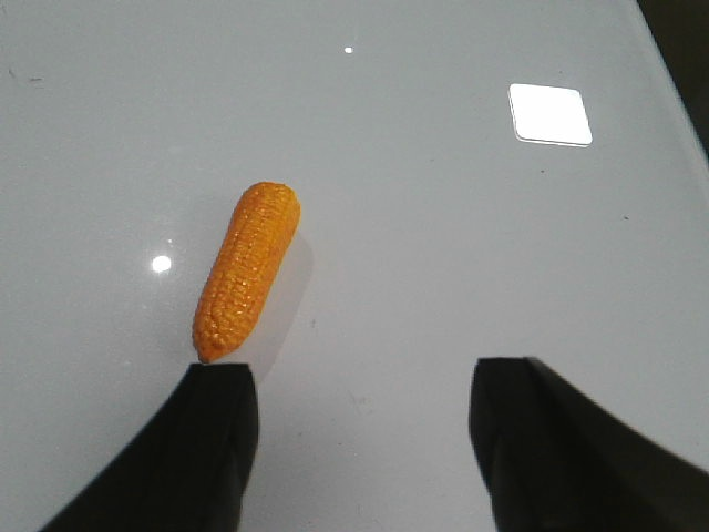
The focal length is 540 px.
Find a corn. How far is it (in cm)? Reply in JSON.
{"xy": [267, 213], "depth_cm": 36.8}
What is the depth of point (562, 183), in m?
0.475
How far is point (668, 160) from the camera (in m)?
0.505
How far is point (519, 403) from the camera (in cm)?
9.8
